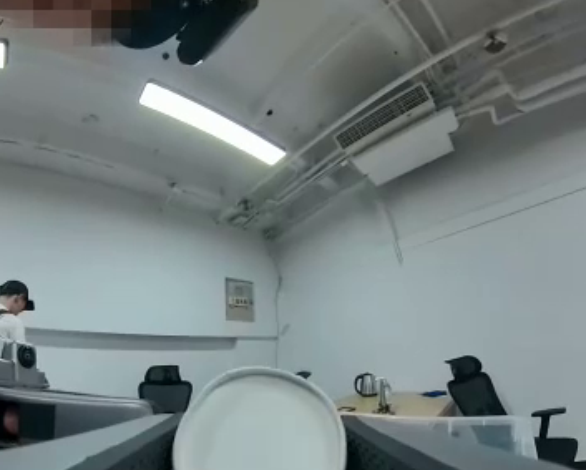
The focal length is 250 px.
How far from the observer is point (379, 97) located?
6.019ft

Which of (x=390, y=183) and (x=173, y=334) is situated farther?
(x=390, y=183)

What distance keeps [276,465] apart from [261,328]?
3259mm

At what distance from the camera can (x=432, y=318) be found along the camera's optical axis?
2076mm

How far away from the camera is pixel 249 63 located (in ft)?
6.376

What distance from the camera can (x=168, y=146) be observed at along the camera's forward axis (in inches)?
94.08

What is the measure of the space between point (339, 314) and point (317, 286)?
472mm

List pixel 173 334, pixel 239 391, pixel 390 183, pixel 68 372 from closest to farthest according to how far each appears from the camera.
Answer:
pixel 239 391 < pixel 68 372 < pixel 173 334 < pixel 390 183

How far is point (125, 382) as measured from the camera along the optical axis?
5.666 feet

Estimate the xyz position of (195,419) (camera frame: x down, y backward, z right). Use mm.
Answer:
(59, -64, -31)

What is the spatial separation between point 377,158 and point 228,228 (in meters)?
1.985

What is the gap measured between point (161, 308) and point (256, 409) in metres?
2.624

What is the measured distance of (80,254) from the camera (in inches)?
72.90

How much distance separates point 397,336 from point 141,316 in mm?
2501

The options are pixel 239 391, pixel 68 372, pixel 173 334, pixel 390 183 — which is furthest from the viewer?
pixel 390 183

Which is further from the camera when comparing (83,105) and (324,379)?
(324,379)

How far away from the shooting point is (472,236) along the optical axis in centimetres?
205.8

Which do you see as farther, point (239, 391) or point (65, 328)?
point (65, 328)

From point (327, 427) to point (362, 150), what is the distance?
2.466m

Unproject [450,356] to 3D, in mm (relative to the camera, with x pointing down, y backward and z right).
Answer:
(984, -1851, 1402)

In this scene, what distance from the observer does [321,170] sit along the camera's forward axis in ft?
9.090

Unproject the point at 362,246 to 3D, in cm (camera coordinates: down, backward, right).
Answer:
(11.8, -281.1, 78.3)

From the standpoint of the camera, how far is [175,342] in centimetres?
223.7
